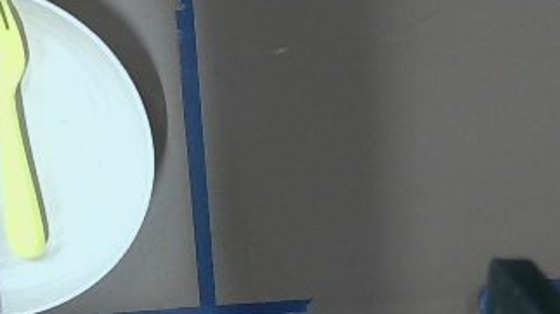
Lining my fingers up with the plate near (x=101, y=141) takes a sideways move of 63 mm left.
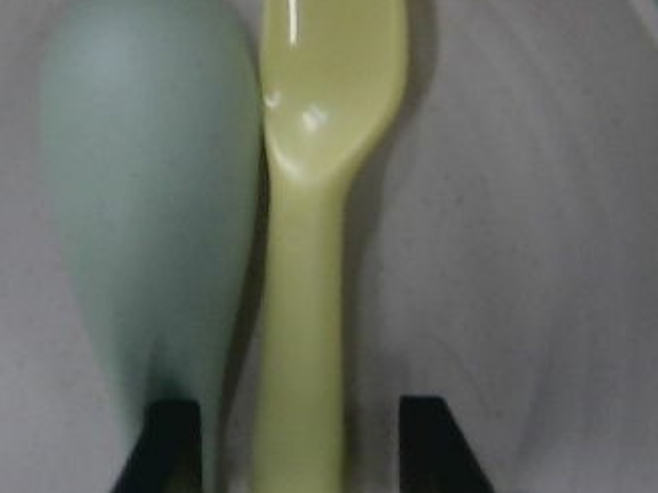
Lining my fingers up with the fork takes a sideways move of 4 mm right.
